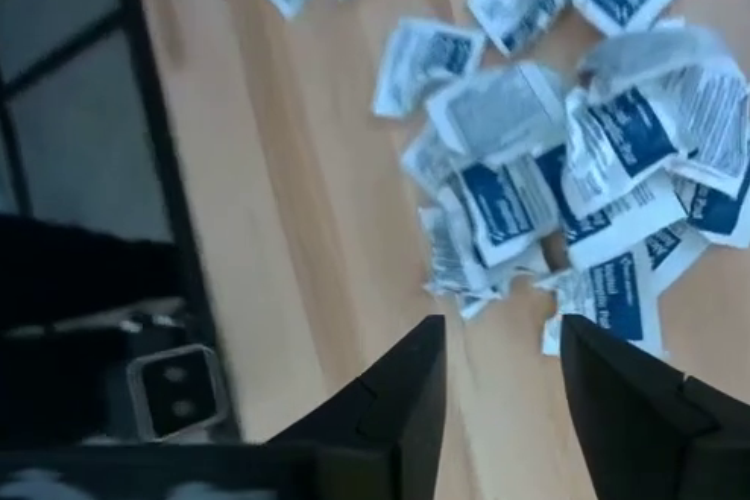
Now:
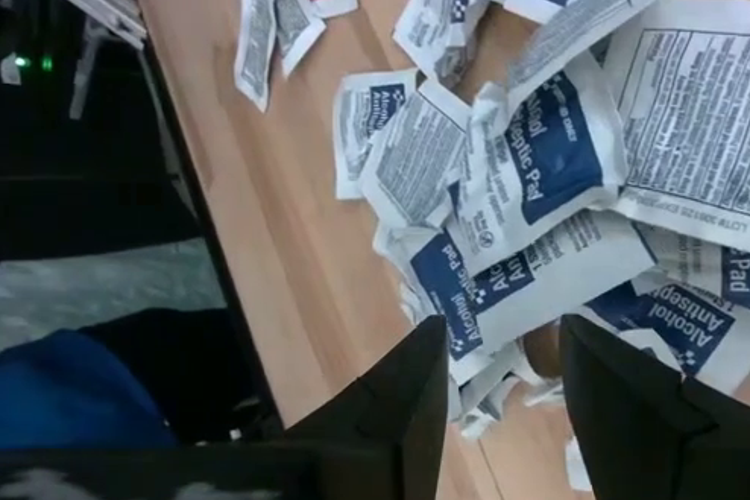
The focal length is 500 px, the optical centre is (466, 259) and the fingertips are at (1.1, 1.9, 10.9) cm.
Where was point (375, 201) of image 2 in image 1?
[443, 128]
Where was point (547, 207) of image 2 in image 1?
[640, 167]
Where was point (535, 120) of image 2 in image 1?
[619, 112]
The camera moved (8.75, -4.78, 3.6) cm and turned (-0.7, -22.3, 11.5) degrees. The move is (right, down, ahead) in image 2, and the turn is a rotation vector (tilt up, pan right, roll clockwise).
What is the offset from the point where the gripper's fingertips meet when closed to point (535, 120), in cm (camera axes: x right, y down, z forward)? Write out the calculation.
Match in image 1: (619, 112)
Lens distortion: small
Corrected for the turn = (619, 112) rotated by (0.7, 22.3, -11.5) degrees = (830, 16)
Shift in x = 830 - 535 = 295 px
Pixels from centre = 830 - 466 = 364 px
Depth = (focal length * move right - pixels from centre * move ahead) / shift = (500 * 8.75 - 364 * 3.6) / 295 = (4375 - 1310.4) / 295 = 3064.6 / 295 = 10.4 cm
Right of the camera = (x - centre x) * depth / focal length = (535 - 466) * 10.4 / 500 = 1.4 cm
Down from the camera = (y - centre y) * depth / focal length = (120 - 259) * 10.4 / 500 = -2.9 cm
From the fingertips = (right, down, depth) - fingertips = (1.4, -2.9, 10.4) - (1.1, 1.9, 10.9) = (0.3, -4.8, -0.5) cm
Between the fingers? no
